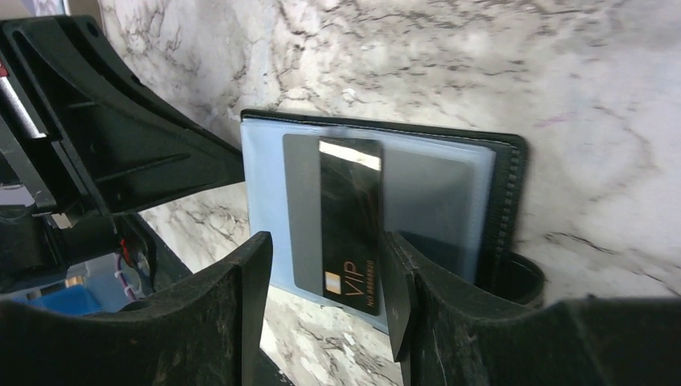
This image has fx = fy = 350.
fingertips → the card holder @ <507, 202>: 7.2cm
